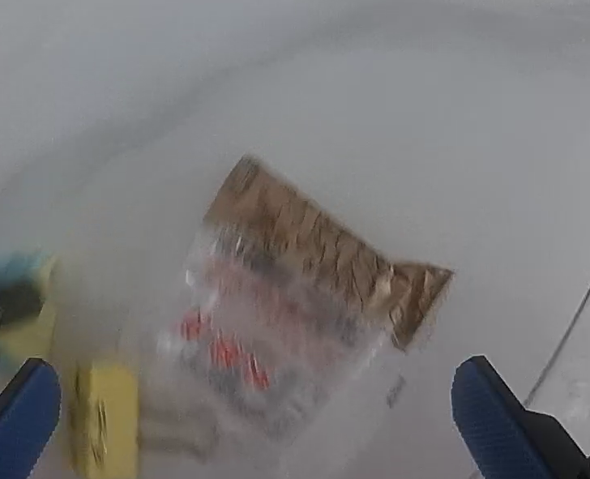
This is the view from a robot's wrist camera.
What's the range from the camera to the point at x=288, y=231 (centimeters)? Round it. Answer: ~17 cm.
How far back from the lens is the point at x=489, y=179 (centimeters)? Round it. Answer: ~20 cm.
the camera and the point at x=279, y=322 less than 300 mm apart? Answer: Yes.
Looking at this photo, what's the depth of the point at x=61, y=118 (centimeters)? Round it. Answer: ~25 cm.
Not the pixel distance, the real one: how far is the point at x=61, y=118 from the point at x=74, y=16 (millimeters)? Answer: ~85 mm.
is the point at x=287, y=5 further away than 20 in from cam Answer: No.
